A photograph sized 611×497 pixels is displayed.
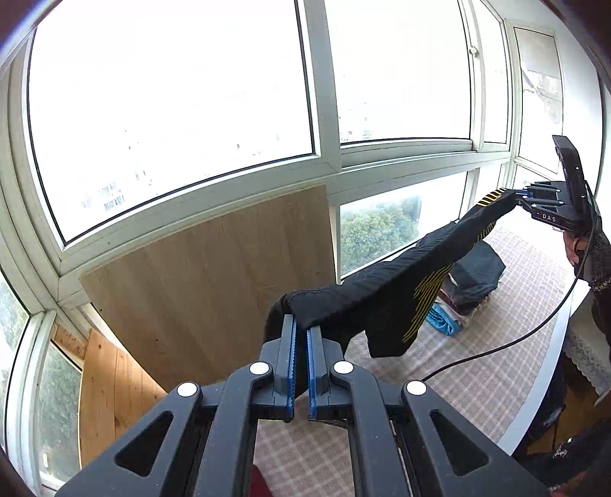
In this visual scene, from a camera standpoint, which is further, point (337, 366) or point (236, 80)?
point (236, 80)

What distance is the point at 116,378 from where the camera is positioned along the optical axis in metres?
0.387

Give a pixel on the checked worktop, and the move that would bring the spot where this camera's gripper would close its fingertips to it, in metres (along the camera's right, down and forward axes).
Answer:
(477, 367), offset (0.498, 0.272, 0.341)

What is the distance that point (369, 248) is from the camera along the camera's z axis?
795 millimetres

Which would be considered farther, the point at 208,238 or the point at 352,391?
the point at 208,238

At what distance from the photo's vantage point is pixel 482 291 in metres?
0.474

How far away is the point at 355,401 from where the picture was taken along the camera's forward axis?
61 millimetres

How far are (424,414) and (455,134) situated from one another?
1.061 metres

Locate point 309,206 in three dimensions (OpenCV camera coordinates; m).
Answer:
(0.016, -0.106, 0.465)

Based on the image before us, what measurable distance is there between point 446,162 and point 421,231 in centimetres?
34.4

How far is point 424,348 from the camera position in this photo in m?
0.565

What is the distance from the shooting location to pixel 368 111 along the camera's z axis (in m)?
0.501

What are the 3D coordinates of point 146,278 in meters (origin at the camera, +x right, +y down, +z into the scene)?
(-0.284, 0.035, 0.361)

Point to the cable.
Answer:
(535, 329)

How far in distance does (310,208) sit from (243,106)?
243mm

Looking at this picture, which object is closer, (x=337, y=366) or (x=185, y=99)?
(x=337, y=366)

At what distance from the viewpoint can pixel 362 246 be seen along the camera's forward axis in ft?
2.532

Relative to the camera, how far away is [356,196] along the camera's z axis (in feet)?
1.778

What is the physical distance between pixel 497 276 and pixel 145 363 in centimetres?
95.3
